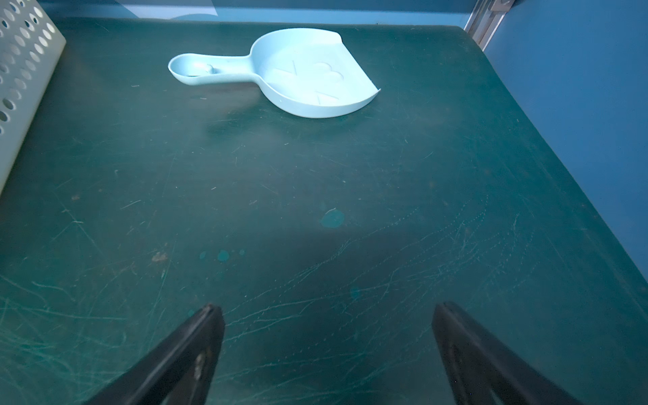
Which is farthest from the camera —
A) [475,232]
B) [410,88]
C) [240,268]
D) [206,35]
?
[206,35]

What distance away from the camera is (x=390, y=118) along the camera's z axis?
0.258 metres

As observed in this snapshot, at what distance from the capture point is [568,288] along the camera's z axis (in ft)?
0.576

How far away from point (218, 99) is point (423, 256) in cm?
25.6

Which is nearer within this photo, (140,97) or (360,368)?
(360,368)

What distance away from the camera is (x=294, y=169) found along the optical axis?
0.213 m

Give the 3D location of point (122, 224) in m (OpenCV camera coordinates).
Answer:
(-0.155, 0.022, 0.175)

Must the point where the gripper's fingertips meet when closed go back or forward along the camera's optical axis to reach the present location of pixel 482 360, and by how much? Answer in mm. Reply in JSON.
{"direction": "back", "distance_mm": 26}

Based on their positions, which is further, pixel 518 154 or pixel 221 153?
pixel 518 154

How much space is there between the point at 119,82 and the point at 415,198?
342 millimetres

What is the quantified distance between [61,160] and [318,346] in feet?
0.858

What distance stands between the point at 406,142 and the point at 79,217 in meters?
0.293

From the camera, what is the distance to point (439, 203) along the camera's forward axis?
0.680ft

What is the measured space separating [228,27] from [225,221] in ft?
1.000

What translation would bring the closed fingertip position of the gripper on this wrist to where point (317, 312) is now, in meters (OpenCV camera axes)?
(-0.005, 0.025, 0.059)

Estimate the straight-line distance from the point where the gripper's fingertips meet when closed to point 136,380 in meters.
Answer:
0.061

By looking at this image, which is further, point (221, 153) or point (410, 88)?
point (410, 88)

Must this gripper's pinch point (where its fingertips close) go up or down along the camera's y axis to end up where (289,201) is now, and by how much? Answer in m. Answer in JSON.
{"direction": "up", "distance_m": 0.045}

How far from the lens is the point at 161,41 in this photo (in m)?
0.310

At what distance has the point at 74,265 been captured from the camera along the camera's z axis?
158mm

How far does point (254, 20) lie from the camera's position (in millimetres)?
355

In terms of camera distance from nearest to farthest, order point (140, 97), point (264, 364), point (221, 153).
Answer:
point (264, 364) < point (221, 153) < point (140, 97)

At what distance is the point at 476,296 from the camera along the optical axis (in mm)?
167

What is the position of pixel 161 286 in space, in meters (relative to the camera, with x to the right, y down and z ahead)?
(-0.111, 0.059, 0.155)

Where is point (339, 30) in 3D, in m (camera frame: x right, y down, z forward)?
(0.025, -0.239, 0.356)

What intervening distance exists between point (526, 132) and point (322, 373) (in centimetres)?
31.8

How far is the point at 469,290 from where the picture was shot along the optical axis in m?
0.169
